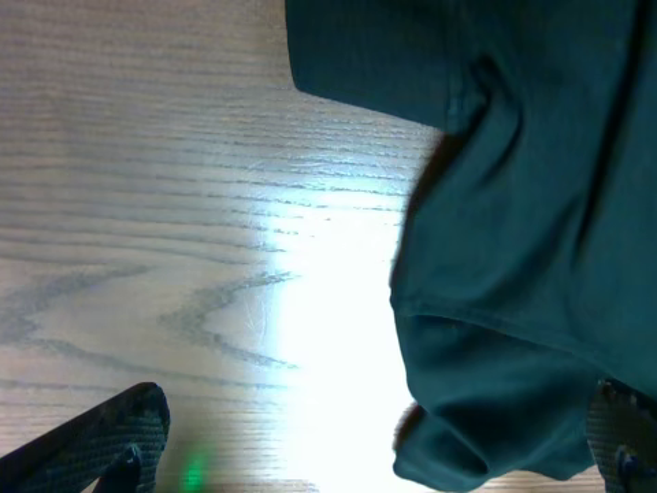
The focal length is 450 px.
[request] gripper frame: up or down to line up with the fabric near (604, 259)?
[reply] Down.
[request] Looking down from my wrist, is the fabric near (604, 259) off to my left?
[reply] No.
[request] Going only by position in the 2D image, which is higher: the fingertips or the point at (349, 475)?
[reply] The fingertips.
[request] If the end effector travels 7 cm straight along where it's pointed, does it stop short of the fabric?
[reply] Yes.
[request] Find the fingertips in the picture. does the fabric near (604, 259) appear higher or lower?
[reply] Higher.
